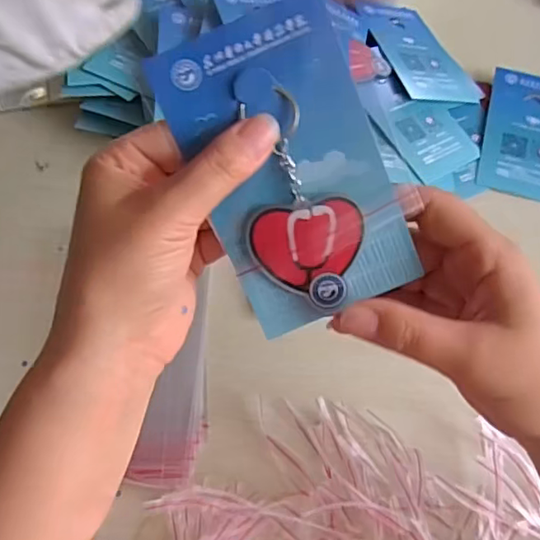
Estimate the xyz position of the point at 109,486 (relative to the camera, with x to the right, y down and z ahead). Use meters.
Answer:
(-0.071, 0.095, 0.253)

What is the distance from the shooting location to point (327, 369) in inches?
15.73

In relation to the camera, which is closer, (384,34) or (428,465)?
(428,465)

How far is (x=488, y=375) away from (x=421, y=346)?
0.028m

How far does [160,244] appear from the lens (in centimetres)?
22.4

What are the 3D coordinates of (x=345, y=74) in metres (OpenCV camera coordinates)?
(0.032, -0.083, 0.243)

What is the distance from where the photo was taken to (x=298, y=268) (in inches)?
10.26

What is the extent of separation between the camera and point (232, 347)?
40.0cm

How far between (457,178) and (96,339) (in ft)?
1.164

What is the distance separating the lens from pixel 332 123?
0.248 meters

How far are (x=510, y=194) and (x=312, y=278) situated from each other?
286mm

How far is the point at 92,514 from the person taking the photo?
25.1 cm

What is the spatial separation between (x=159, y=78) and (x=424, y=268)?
0.481 ft

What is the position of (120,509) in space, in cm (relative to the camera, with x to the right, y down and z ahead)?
(-9.3, 14.8, 35.6)

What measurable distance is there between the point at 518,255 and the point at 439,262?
35 millimetres

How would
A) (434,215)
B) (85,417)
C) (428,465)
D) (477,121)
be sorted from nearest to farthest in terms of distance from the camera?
(85,417) < (434,215) < (428,465) < (477,121)

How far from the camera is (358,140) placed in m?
0.251

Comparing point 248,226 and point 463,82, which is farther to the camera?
point 463,82

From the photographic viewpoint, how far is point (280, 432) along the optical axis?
377 mm

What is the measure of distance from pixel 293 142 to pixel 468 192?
0.275m

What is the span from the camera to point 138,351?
0.233m

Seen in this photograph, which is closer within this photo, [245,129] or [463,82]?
[245,129]

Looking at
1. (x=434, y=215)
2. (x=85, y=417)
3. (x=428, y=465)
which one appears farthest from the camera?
(x=428, y=465)
